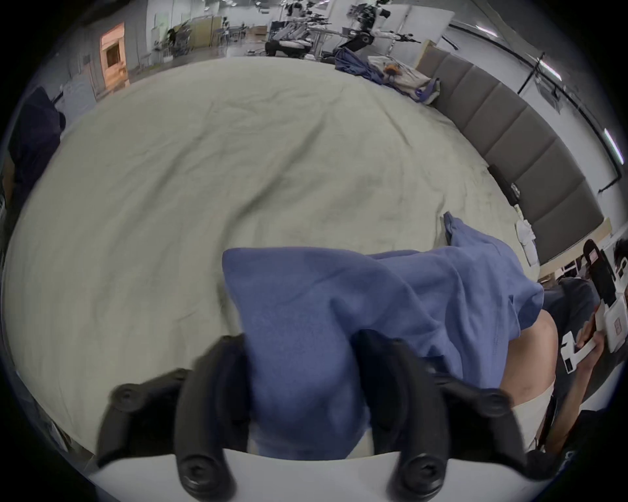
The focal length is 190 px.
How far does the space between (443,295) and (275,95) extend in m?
0.41

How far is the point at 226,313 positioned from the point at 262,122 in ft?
0.79

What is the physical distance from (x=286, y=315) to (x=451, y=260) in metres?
0.18

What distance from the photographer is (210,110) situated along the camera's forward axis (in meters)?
0.21

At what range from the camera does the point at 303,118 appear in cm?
23.3

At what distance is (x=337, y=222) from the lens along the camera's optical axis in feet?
0.54

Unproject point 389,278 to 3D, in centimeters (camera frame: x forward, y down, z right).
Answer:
(14.1, 2.2, 6.1)

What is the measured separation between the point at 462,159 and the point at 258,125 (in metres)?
0.51

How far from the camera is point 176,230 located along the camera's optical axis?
12.6 centimetres

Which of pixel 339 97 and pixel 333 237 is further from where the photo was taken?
pixel 339 97

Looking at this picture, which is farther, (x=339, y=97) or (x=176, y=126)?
(x=339, y=97)

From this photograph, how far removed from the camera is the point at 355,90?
375 millimetres

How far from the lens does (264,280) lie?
0.409 feet

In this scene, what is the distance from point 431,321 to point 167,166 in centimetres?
31.2

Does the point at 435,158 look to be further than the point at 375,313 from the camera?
Yes

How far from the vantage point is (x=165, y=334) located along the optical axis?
0.10 meters

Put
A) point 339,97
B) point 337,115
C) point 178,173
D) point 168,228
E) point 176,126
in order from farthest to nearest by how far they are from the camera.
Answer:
1. point 339,97
2. point 337,115
3. point 176,126
4. point 178,173
5. point 168,228

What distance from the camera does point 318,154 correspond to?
19.9cm

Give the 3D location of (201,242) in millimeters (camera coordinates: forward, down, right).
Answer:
(128, -7, -88)

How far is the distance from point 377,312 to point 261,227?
11.6 cm

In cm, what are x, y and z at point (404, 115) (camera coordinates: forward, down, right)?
(36.5, -35.7, 23.6)

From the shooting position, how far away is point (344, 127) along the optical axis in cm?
24.5

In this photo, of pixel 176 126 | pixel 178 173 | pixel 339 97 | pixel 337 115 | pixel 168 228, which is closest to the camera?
pixel 168 228
